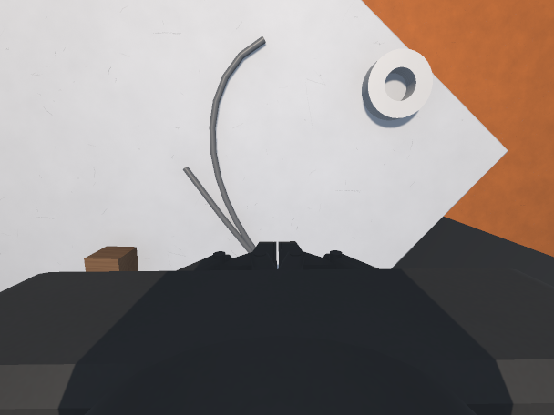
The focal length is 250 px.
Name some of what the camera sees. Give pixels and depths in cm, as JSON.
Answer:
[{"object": "block", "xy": [113, 259], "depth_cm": 26.8}]

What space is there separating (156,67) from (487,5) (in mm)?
1093

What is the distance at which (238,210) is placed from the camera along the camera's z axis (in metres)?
0.294

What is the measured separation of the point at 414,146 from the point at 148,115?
0.977ft

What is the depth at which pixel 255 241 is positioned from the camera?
0.302 meters

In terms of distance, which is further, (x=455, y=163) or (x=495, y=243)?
(x=495, y=243)

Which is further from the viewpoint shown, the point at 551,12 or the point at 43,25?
the point at 551,12

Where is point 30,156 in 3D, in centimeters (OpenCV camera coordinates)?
(-27.7, -5.7, 28.0)

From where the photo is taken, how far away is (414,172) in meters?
0.286

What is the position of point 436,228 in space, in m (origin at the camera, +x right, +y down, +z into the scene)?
(0.475, 0.064, 0.737)

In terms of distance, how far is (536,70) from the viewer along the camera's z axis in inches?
32.74

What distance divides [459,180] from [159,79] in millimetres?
356

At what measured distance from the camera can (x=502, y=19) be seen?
0.798 meters

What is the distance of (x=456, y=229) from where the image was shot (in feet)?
2.211

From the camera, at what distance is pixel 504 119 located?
0.865 m

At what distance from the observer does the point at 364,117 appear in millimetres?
273

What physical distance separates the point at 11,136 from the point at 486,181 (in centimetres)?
124.3
